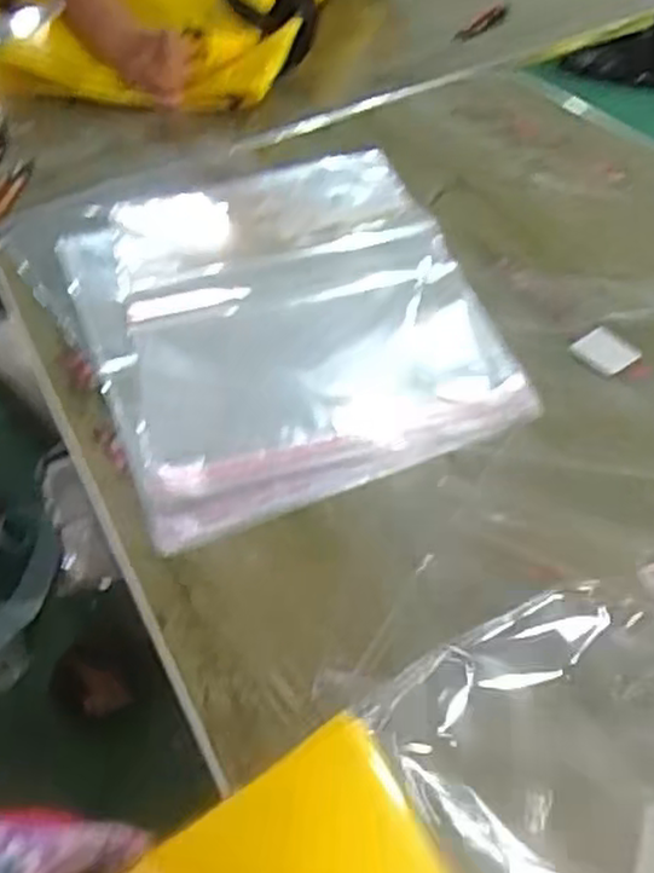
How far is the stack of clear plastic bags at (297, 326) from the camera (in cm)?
67.2
